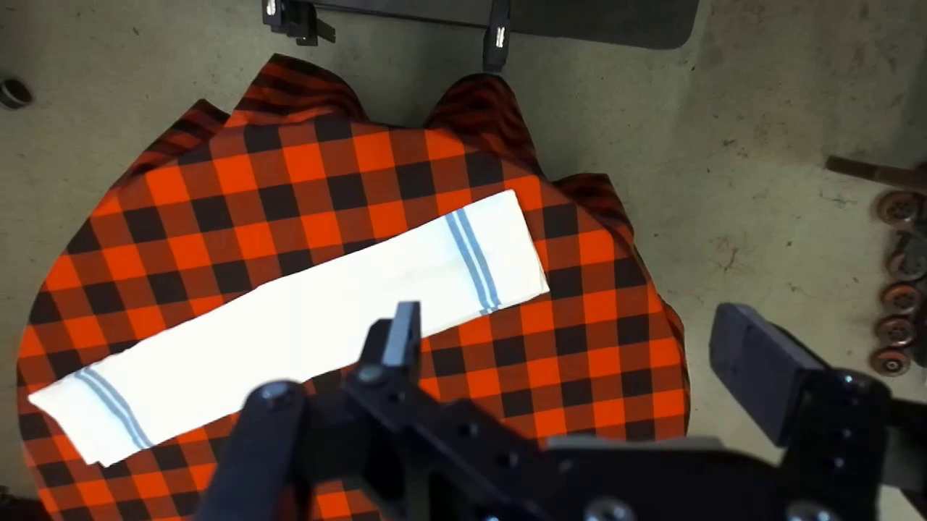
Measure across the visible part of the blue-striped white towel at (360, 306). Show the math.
Actual size ≈ 68.0 cm
Endpoints: (59, 425), (531, 239)
Size in pixels = √((531 − 59)² + (425 − 239)²) = 507 px
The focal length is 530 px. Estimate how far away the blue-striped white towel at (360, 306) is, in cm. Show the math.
Distance from the camera = focal length × actual size / size in pixels = 530 × 68.0 / 507 = 71.1 cm
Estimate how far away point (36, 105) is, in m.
1.35
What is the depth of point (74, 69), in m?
1.33
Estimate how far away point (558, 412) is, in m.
0.73
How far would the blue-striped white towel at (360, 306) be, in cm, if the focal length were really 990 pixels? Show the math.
Distance from the camera = focal length × actual size / size in pixels = 990 × 68.0 / 507 = 132.8 cm
